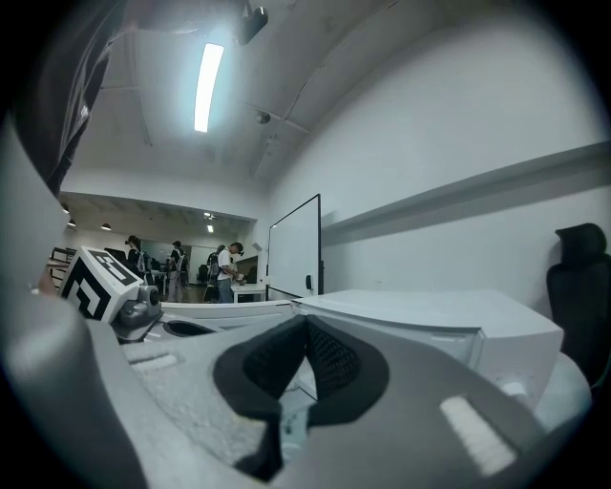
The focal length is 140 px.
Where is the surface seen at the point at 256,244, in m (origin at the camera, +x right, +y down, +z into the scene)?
(-1.037, 0.033, 2.849)

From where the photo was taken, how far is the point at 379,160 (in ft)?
3.016

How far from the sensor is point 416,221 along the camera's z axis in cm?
79.8

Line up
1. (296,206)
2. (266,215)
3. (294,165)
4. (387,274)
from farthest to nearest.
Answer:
(266,215)
(294,165)
(296,206)
(387,274)

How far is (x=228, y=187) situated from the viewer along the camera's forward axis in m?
2.657

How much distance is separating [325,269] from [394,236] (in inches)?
30.99

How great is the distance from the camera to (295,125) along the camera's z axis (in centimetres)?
175.9

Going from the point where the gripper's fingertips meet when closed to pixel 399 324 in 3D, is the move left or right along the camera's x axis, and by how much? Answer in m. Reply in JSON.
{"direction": "right", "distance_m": 0.133}

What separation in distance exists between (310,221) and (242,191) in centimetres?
227.8

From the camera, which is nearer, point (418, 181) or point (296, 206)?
point (418, 181)

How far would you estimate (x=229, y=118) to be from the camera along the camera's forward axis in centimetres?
165.8

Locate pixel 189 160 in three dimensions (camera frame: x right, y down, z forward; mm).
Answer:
(-2408, -1690, 2228)

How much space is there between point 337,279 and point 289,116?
2.248 metres

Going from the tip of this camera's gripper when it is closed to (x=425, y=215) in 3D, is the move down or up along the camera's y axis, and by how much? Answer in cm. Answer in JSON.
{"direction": "up", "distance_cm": 22.9}

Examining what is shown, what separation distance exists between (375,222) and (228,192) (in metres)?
2.808

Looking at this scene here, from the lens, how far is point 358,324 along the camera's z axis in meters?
0.209

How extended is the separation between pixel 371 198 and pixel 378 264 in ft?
1.591

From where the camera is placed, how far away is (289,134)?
1970mm

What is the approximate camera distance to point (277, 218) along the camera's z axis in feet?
7.989

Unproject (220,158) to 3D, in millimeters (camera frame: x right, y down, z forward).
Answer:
(-1800, -1765, 2463)

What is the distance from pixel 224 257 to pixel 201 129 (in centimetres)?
197.6

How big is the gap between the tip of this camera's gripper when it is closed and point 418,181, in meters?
0.965

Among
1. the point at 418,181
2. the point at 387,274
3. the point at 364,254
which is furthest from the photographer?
the point at 364,254

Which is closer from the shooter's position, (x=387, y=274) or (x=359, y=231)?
(x=387, y=274)

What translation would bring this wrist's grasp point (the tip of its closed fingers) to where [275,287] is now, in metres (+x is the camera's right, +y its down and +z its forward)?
(-0.393, 0.497, 1.647)

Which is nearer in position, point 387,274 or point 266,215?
point 387,274

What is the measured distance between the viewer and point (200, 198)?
233.3 centimetres
